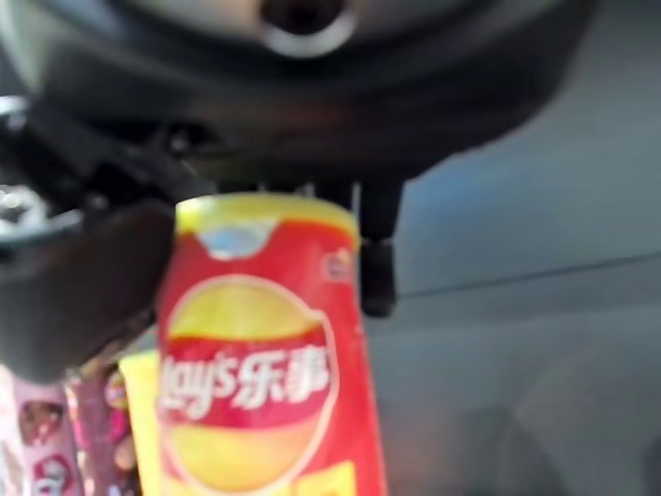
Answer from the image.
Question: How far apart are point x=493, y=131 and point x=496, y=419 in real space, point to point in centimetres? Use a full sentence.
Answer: Going straight from point x=493, y=131 to point x=496, y=419 covers 33.1 centimeters.

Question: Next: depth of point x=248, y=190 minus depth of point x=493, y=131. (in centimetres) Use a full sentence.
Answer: The depth of point x=248, y=190 minus the depth of point x=493, y=131 comes out to 3.3 centimeters.

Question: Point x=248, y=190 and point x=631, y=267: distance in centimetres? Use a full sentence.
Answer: As the crow flies, point x=248, y=190 to point x=631, y=267 is 32.1 centimeters.

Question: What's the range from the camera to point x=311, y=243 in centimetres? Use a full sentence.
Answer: Point x=311, y=243 has a depth from the camera of 8.8 centimeters.

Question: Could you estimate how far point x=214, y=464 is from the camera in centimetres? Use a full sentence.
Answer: The distance from the camera to point x=214, y=464 is 8.1 centimeters.

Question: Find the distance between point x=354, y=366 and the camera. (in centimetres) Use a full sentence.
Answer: Point x=354, y=366 sits 9.5 centimeters from the camera.

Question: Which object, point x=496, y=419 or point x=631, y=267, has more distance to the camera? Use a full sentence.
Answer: Comparing how far point x=496, y=419 and point x=631, y=267 are from the camera, the farther is point x=496, y=419.

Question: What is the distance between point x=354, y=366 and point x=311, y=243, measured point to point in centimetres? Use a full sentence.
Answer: In the real scene, point x=354, y=366 and point x=311, y=243 are separated by 4.0 centimeters, point to point.

